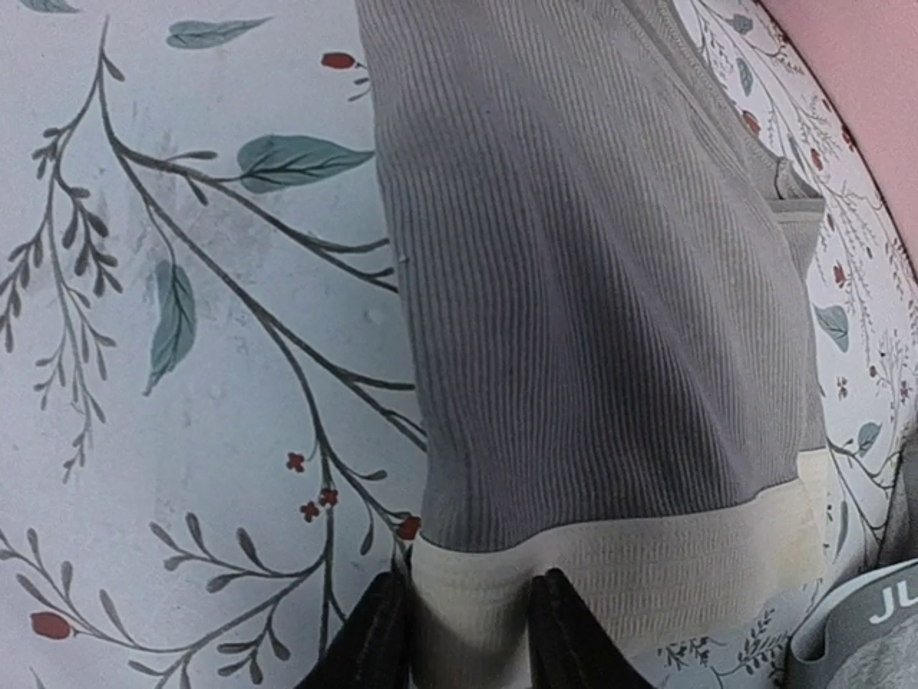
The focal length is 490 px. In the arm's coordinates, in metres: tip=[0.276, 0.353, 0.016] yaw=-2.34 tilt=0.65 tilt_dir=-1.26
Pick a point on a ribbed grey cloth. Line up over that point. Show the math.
Ribbed grey cloth: pixel (604, 293)
Where the gripper would land: (468, 590)
Error right in the image ≈ 0.034 m
Error up in the image ≈ 0.063 m
Image right, in the arm's axes = (cos(yaw), sin(yaw)) = (cos(-2.34), sin(-2.34)) = (-0.696, -0.718)
Image up, in the arm's axes = (-sin(yaw), cos(yaw)) = (0.718, -0.696)
Move = error right × image right + error up × image up = 0.034 × (-0.696, -0.718) + 0.063 × (0.718, -0.696) = (0.022, -0.068) m
New position = tip + move = (0.276, 0.353) + (0.022, -0.068) = (0.298, 0.285) m
Length of the move = √(0.022² + (-0.068)²) = 0.071 m
Lined up before the move (within 0.02 m)? 0.071 ≥ 0.02, so no
